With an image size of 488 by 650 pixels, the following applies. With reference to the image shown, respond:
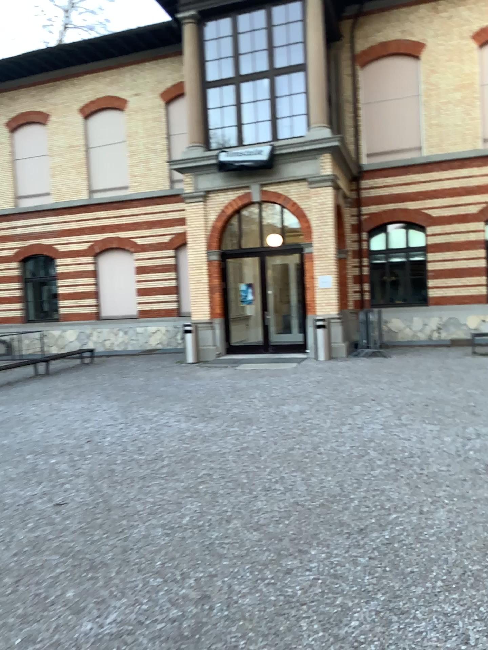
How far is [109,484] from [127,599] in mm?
1861

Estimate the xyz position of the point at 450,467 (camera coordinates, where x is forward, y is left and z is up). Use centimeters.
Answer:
(476, -183, -132)

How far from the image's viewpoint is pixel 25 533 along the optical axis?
3924mm

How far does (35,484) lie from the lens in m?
4.87

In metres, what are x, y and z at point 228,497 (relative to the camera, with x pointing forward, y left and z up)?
(4.38, 0.12, -1.47)

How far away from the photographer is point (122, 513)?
4180 millimetres

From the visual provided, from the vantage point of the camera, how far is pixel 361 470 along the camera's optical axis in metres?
4.82

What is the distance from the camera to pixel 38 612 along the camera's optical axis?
9.57 feet

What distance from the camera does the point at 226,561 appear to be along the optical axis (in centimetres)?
335

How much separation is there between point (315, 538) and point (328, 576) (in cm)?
49

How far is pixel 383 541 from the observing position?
11.4ft

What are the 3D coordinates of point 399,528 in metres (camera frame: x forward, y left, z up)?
(3.64, -1.06, -1.43)

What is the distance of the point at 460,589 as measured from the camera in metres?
2.89

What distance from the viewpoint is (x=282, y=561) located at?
3301mm
